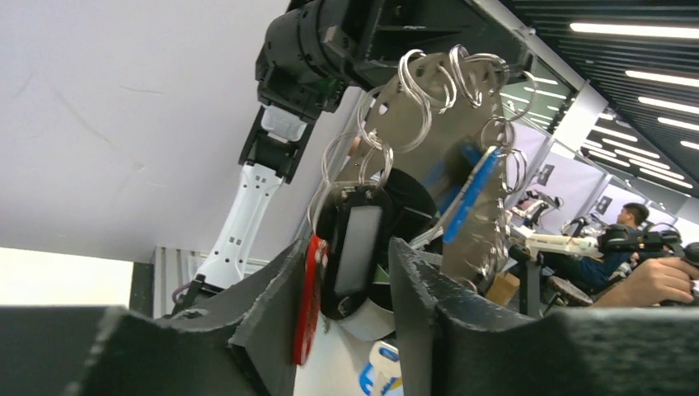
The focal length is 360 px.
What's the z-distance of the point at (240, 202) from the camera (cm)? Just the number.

52.5

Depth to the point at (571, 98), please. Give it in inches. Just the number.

160.9

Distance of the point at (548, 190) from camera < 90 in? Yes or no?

no

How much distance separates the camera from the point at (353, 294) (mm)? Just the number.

156

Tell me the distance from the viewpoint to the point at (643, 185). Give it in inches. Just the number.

163.4

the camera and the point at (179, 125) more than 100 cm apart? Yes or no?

no

